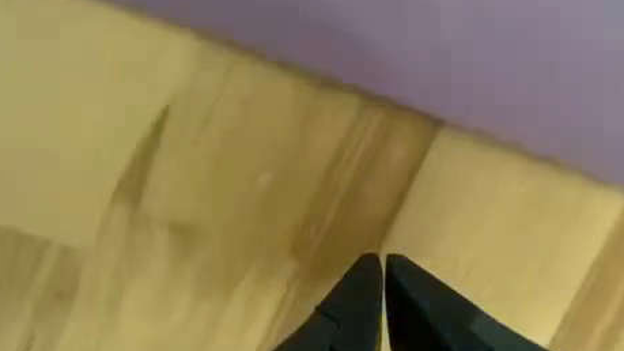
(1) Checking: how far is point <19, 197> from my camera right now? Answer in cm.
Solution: 9.5 cm or so.
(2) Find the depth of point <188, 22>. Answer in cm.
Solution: The depth is 9.5 cm.
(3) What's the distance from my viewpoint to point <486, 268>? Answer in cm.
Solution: I'd estimate 12.5 cm.
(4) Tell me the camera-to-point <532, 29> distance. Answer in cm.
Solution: It's roughly 11.2 cm from the lens.
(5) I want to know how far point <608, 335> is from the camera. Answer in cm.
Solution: Roughly 14.2 cm.
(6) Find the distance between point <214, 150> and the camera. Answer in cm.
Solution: Looks like 10.2 cm.
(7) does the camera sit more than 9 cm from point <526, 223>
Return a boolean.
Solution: true
